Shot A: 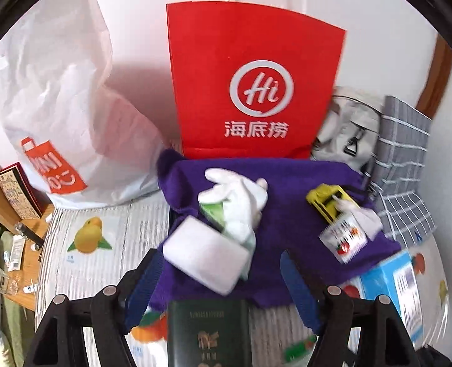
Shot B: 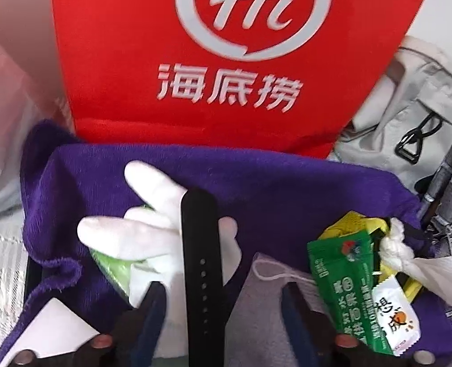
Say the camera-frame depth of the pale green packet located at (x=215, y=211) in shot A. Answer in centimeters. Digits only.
25.2
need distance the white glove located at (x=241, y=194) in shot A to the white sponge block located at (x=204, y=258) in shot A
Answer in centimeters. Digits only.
8.2
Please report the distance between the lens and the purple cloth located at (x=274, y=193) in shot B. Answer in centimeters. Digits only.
23.3
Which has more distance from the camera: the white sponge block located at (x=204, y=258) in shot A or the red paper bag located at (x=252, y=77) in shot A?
red paper bag
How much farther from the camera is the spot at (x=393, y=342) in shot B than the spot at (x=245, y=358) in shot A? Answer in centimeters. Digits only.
4.3
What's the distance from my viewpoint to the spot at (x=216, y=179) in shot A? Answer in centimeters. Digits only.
25.6
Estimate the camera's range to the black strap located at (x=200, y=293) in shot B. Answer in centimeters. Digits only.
12.9
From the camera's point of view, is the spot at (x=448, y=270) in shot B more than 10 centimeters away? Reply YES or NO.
YES
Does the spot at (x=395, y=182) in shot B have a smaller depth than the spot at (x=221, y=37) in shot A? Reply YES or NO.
NO
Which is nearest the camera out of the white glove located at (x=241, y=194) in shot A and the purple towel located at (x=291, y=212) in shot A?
white glove
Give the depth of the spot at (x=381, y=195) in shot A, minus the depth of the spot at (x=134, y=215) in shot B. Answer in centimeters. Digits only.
12.6
